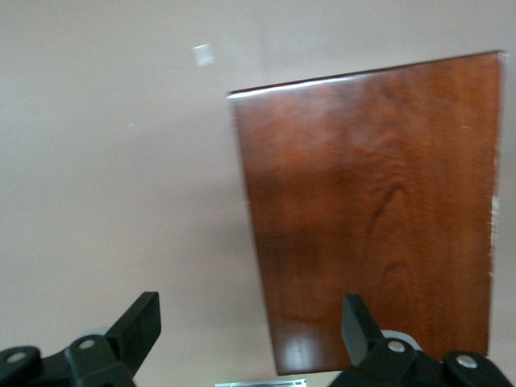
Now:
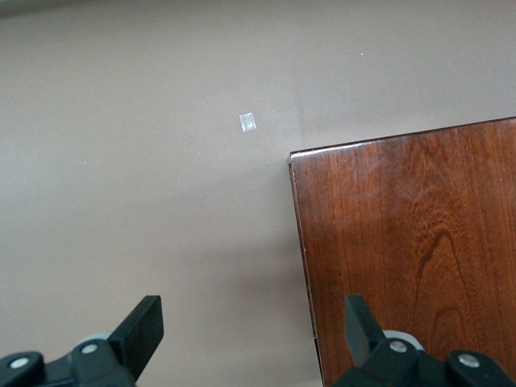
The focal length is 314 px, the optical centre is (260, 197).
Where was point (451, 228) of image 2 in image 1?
[406, 181]
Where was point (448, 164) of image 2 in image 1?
[410, 109]
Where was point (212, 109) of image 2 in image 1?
[163, 39]
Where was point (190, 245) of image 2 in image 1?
[148, 192]
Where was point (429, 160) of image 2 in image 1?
[388, 103]
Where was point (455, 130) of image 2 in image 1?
[421, 67]
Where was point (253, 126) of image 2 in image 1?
[210, 59]
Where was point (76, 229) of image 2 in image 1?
[25, 175]
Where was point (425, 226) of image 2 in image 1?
[379, 179]
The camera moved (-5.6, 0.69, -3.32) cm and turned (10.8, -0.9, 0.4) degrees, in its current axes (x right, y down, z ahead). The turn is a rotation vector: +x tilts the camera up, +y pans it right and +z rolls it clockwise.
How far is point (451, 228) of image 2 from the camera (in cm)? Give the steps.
Match in image 1: (406, 181)
Lens distortion: small
Without the rotation = (406, 181) rotated by (-10.8, 0.9, -0.4) degrees = (413, 240)
Parallax in x = 413 − 451 = -38 px
Pixels from centre = 413 − 260 = 153 px
Depth = (focal length × move right − pixels from centre × move ahead) / parallax = (314 × (-5.6) − 153 × (-3.32)) / (-38) = (-1758.4 − (-507.96)) / (-38) = -1250.44 / (-38) = 32.9 cm
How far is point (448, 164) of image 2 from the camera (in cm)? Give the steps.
Match in image 1: (410, 109)
Lens distortion: small
Without the rotation = (410, 109) rotated by (-10.8, 0.9, -0.4) degrees = (410, 169)
Parallax in x = 410 − 448 = -38 px
Pixels from centre = 410 − 260 = 150 px
Depth = (focal length × move right − pixels from centre × move ahead) / parallax = (314 × (-5.6) − 150 × (-3.32)) / (-38) = (-1758.4 − (-498)) / (-38) = -1260.4 / (-38) = 33.2 cm
